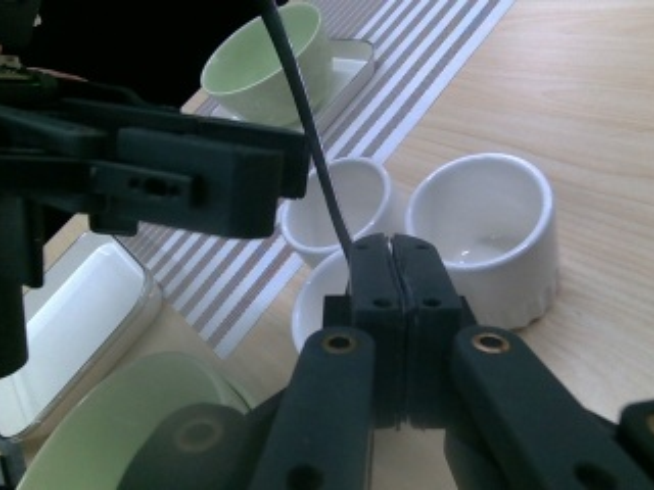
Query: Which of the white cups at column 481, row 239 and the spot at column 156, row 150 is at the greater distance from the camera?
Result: the white cups at column 481, row 239
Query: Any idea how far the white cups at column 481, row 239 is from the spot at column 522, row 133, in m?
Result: 0.101 m
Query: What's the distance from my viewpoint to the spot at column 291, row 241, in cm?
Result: 22.8 cm
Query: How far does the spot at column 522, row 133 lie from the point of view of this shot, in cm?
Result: 28.5 cm
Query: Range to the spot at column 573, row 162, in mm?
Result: 256 mm
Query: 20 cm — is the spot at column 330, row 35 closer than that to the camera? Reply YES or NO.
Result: NO
